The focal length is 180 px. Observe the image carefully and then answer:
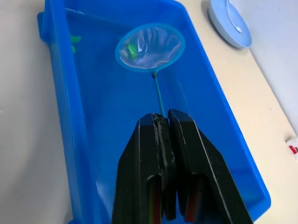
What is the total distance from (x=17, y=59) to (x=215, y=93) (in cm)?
23.7

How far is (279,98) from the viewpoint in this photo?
22.99 inches

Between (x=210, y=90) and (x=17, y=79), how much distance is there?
22.6cm

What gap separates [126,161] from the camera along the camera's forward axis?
0.06 meters

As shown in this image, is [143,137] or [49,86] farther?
[49,86]

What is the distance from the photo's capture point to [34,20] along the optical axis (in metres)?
0.23

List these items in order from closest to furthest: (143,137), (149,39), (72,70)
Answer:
(143,137) < (72,70) < (149,39)

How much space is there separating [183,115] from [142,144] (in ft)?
0.08

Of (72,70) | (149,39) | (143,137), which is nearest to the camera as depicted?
(143,137)

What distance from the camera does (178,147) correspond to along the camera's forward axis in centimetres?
6.5

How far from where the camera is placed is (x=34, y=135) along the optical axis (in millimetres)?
180

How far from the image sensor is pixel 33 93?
7.67 inches

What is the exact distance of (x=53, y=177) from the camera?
0.17 metres

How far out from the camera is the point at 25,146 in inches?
6.77

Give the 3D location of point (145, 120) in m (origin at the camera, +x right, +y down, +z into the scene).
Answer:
(-0.002, 0.004, 0.078)

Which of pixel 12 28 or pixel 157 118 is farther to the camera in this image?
pixel 12 28

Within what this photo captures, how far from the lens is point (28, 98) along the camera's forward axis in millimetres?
190

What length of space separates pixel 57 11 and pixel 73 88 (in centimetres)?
7.7

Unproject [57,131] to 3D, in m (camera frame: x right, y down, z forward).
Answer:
(-0.097, 0.022, 0.192)

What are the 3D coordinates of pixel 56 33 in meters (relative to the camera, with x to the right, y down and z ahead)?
(-0.077, -0.064, 0.152)

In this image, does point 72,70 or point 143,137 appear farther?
point 72,70

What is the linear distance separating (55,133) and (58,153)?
0.069 feet
